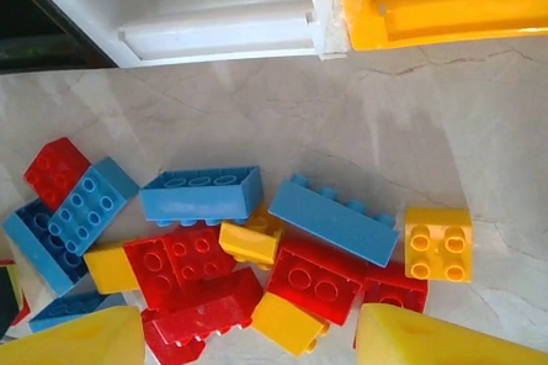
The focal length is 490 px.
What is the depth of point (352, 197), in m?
0.267
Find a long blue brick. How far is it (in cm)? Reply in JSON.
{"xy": [342, 226], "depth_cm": 24.1}
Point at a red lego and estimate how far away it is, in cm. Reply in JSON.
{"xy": [318, 276], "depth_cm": 26.5}
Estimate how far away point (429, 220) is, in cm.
24.2
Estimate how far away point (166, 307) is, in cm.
30.7
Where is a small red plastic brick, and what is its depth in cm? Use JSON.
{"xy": [58, 165], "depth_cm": 30.9}
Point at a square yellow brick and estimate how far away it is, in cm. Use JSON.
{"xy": [439, 233], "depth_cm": 23.7}
